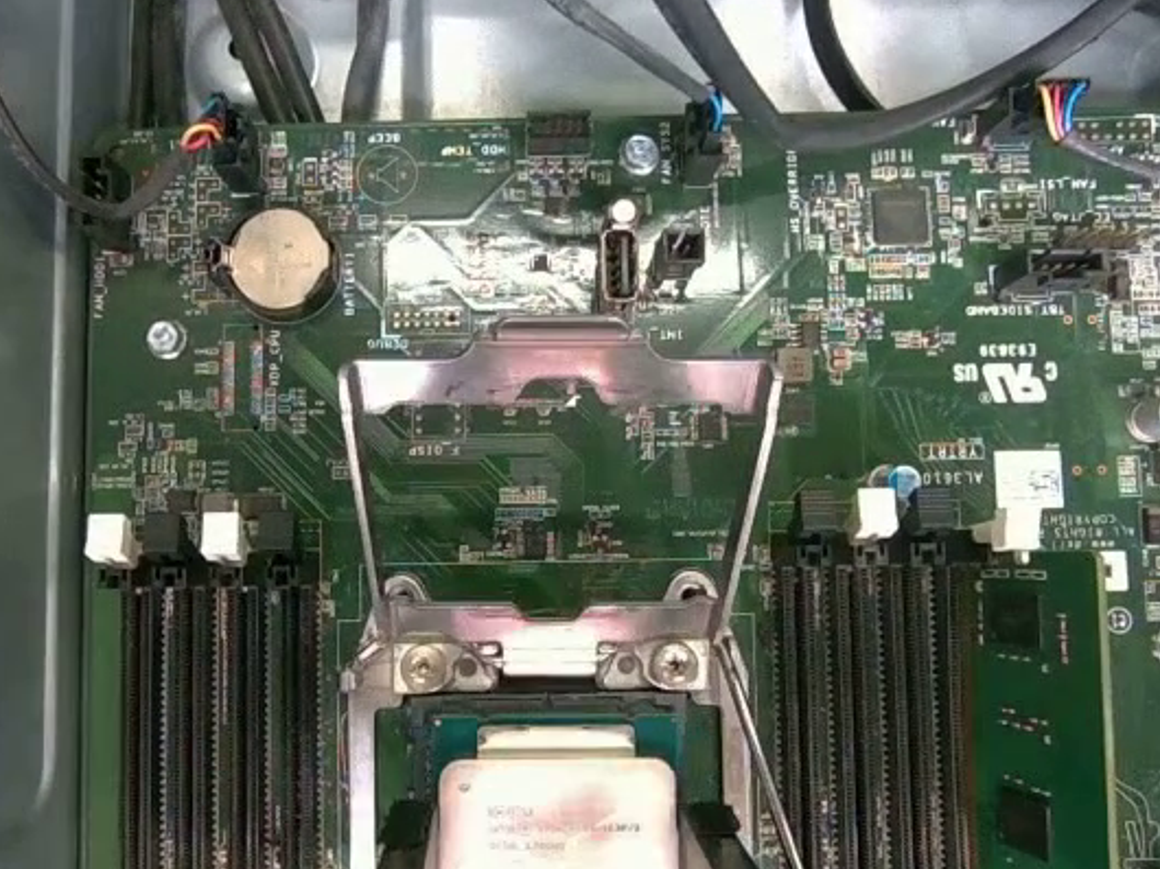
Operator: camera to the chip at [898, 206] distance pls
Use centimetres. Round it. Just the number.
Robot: 17
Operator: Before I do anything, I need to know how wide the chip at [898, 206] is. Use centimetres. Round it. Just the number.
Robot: 1
